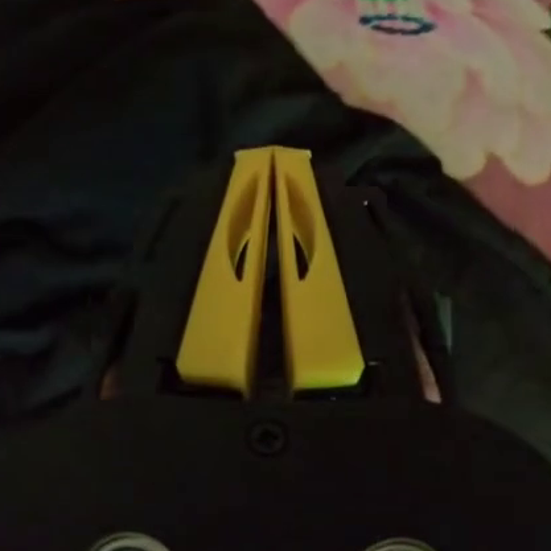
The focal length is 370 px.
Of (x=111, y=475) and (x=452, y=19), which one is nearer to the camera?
(x=111, y=475)

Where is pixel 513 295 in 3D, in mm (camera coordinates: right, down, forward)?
(188, 27, 271)

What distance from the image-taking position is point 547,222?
0.323 m

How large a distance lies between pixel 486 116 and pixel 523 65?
0.444ft

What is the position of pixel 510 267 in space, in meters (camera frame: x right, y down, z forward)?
(0.189, 0.005, 0.274)

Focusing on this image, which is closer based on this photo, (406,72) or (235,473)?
(235,473)

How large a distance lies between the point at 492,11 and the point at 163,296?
1.952ft

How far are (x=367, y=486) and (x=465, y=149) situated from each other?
366 millimetres

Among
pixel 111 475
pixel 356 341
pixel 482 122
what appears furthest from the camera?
pixel 482 122

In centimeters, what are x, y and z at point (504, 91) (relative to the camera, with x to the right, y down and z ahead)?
(27.7, -19.7, 35.7)

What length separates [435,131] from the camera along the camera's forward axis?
0.335 meters

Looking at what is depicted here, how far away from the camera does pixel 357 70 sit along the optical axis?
345 mm

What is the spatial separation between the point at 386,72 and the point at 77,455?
1.347 ft

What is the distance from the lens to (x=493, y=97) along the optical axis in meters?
0.353

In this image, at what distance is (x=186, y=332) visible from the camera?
7.2 centimetres

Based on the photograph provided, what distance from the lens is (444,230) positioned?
0.278 meters

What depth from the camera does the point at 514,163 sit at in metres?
0.335

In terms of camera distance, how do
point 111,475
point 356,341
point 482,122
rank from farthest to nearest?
point 482,122 → point 356,341 → point 111,475

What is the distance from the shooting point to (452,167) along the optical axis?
12.89 inches

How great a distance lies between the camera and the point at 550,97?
14.26 inches

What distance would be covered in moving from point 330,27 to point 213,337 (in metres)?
0.413

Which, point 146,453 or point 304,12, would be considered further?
point 304,12

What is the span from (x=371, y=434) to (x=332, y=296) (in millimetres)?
30
